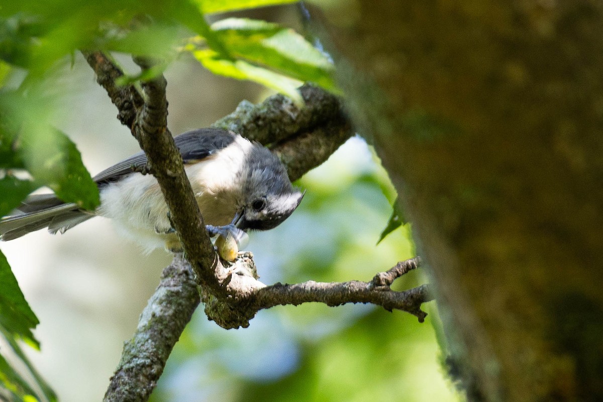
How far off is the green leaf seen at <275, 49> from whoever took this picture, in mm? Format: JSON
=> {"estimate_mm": 382}
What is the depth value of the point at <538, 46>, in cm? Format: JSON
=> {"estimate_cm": 34.5}
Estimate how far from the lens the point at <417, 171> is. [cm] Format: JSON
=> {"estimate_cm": 35.7}
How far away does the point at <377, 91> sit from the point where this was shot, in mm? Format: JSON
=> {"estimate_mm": 357}
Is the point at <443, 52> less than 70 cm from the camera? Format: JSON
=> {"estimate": true}
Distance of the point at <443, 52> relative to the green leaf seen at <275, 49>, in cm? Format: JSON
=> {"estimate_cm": 7.9}
